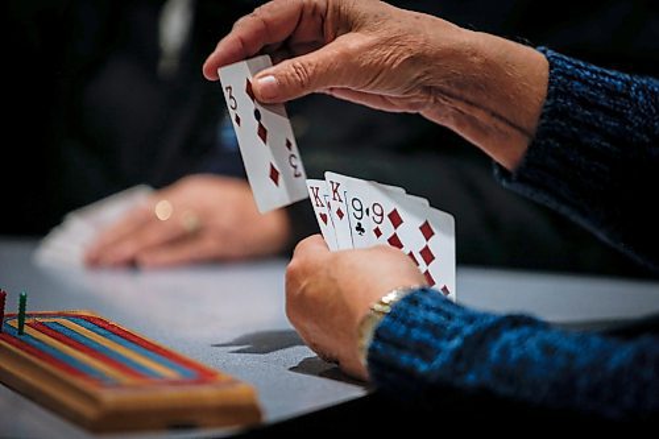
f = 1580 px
What is the maximum extent of the playing card at [264, 139] in inches?
Answer: 3.6 in
distance from camera to the playing card at [264, 139] in inches?
Answer: 37.7 in
